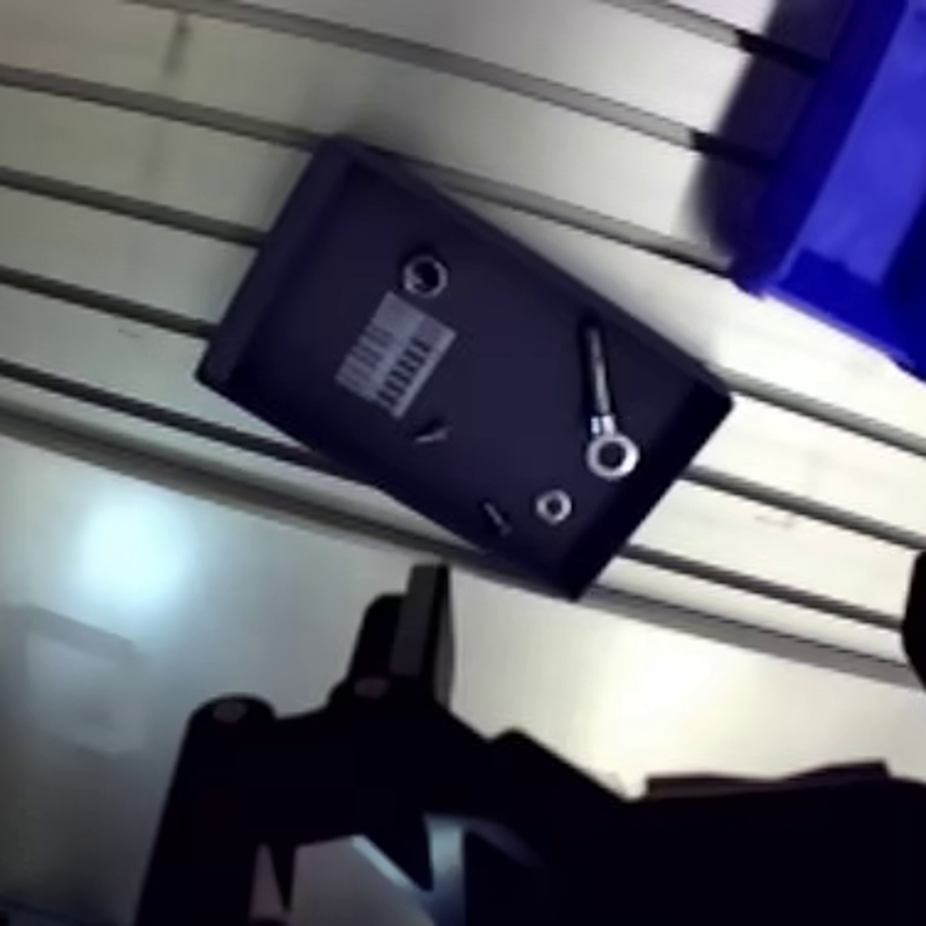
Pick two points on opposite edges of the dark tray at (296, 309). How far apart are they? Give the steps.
Real size ≈ 21.0 cm
Opposite edges: (262, 246), (661, 498)
Apparent size = √((661 − 262)² + (498 − 246)²) = 472 px
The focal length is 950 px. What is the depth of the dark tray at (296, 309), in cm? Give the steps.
Depth = focal length × real size / apparent size = 950 × 21.0 / 472 = 42.3 cm
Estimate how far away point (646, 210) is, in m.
0.40
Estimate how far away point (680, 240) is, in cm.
40.7
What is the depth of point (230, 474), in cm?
46.3
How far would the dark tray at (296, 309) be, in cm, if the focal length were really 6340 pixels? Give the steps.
Depth = focal length × real size / apparent size = 6340 × 21.0 / 472 = 282.1 cm
